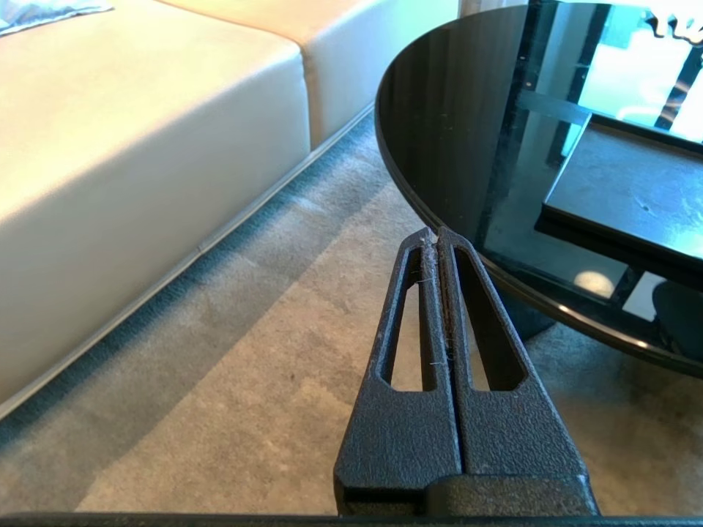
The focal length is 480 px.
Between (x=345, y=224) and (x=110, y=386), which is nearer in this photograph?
(x=110, y=386)

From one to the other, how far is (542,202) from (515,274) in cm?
12.7

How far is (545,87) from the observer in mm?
767

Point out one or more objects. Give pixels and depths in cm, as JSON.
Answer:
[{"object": "bench", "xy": [217, 127], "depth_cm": 87.0}, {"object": "tray", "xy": [627, 190], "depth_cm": 56.8}]

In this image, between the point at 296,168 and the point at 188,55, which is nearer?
the point at 188,55

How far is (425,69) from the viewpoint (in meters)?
0.810

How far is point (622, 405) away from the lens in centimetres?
83.5

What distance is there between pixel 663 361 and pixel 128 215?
75.2 centimetres

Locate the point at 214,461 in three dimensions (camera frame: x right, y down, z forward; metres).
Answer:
(-0.225, 0.330, 0.812)

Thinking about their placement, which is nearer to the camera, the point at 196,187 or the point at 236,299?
the point at 196,187

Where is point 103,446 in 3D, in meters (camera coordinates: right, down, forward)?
(-0.420, 0.312, 0.846)

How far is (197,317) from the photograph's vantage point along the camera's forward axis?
103.2cm

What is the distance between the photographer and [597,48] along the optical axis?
34.27 inches

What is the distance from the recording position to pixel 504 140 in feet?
2.158

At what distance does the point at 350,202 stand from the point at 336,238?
13.8 cm

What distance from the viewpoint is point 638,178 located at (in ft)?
1.913

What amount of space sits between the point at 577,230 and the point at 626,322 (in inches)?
5.14

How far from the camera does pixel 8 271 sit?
0.662 m
